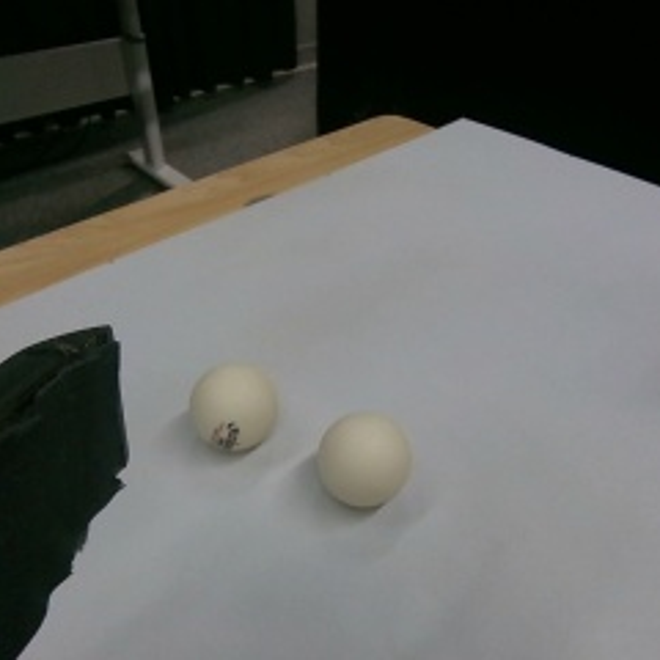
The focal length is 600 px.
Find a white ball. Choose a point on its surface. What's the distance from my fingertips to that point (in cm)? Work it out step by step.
Where the fingertips would meet: at (411, 369), depth ≈ 11.4 cm
White ball: at (367, 457), depth ≈ 24.2 cm
Ahead = object depth − fingertip depth = 24.2 − 11.4 = 12.8 cm
Right of the fingertips ≈ -0.7 cm
Down from the fingertips ≈ 4.4 cm
Straight-line distance = √(ahead² + right² + down²) = √(12.8² + (-0.7)² + 4.4²) = 13.6 cm
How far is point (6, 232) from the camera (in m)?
1.565
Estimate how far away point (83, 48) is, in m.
1.570
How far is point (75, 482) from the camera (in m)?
0.074
